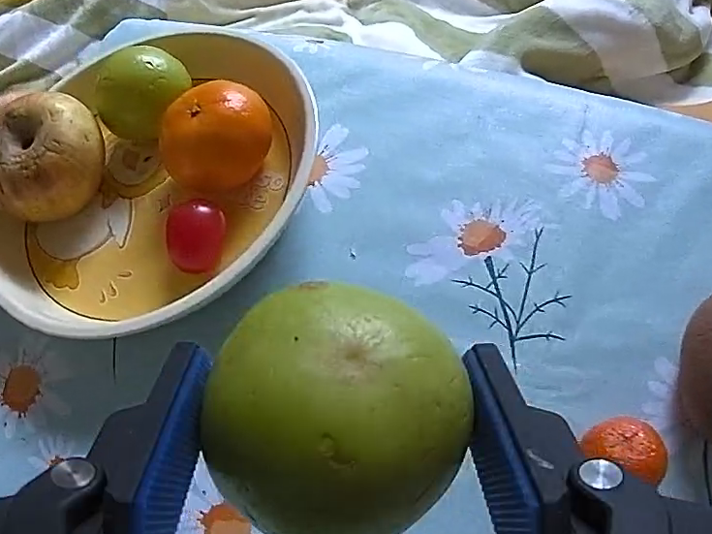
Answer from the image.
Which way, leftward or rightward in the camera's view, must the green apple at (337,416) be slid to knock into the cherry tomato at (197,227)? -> leftward
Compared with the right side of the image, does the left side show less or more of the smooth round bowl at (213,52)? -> more
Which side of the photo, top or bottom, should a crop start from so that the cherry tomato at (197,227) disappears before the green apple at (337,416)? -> top
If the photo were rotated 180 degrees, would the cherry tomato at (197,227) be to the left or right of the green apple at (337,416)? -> right
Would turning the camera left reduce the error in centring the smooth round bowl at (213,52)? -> yes
